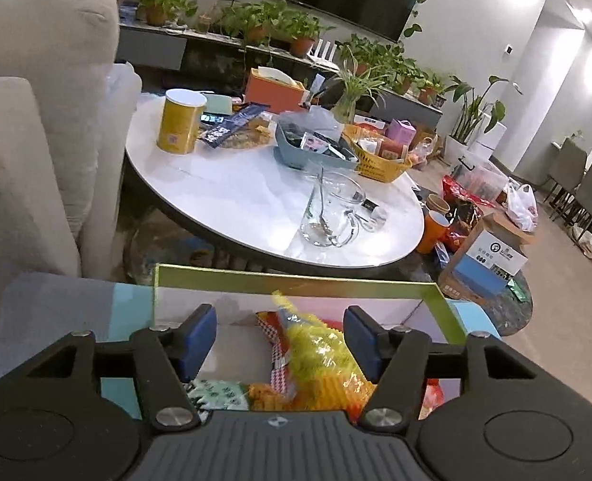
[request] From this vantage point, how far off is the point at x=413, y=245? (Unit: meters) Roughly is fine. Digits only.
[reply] 0.74
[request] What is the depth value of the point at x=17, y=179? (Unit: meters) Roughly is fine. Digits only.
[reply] 0.18
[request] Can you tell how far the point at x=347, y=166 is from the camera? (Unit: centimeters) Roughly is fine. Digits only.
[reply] 80
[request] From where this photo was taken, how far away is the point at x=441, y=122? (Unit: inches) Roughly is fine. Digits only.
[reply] 109
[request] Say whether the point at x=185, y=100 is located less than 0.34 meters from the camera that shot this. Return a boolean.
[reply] False
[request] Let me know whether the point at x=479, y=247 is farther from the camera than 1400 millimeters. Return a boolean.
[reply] False
